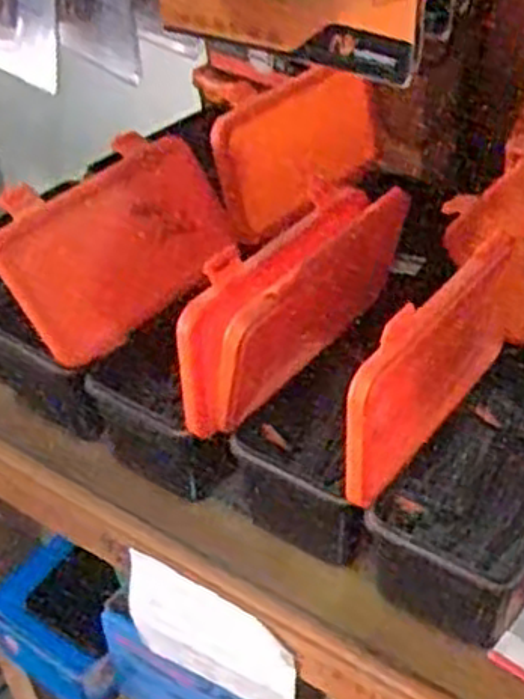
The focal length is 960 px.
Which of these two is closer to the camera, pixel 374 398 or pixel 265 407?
pixel 374 398

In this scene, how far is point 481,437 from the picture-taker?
493 millimetres

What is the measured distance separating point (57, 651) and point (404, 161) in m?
0.458

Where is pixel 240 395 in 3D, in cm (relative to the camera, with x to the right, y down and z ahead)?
(-1.0, 2.2, 45.6)

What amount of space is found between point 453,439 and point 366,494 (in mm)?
85

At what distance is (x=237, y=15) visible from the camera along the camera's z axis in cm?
25.2

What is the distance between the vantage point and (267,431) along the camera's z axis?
0.492 m

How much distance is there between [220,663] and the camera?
52.5 centimetres

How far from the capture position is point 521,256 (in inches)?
20.90

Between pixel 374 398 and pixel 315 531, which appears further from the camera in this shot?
pixel 315 531

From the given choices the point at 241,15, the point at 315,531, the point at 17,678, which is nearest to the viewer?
the point at 241,15

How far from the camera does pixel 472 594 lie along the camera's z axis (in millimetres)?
434

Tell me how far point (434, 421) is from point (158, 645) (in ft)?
0.682

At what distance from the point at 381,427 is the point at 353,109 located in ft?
0.947

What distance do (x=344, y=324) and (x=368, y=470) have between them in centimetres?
11.5

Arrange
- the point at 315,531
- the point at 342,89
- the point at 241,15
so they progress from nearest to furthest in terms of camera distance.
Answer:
1. the point at 241,15
2. the point at 315,531
3. the point at 342,89

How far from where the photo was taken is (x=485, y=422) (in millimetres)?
500

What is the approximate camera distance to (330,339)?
1.674 feet

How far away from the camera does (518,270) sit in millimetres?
528

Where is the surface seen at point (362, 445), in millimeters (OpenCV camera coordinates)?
(43, 41, 406)

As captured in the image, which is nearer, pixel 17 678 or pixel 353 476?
pixel 353 476

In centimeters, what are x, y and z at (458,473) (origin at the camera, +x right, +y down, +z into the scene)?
(9.9, 6.2, 47.5)

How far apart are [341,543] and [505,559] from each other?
0.269 ft
